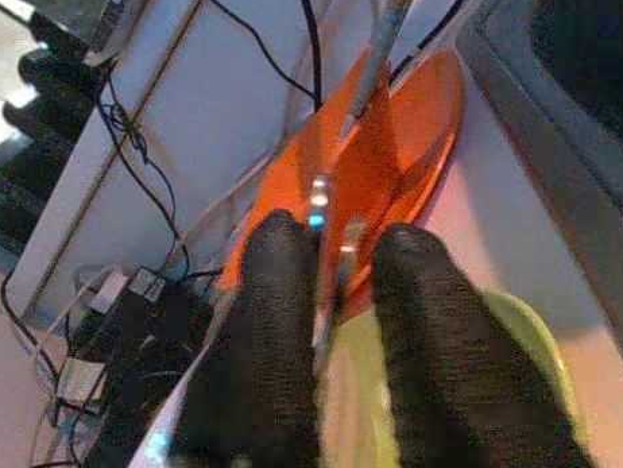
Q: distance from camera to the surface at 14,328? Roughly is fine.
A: Depth: 72 cm.
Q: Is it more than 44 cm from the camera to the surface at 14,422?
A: Yes.
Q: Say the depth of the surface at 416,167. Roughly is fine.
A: Approximately 34 cm.
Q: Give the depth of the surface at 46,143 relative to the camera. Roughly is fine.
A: Depth: 64 cm.
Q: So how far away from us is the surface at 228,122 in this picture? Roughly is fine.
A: Its depth is about 54 cm.
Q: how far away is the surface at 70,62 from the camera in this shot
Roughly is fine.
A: Close to 58 cm.
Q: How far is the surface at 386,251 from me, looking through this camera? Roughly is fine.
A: It's roughly 9 cm from the lens.
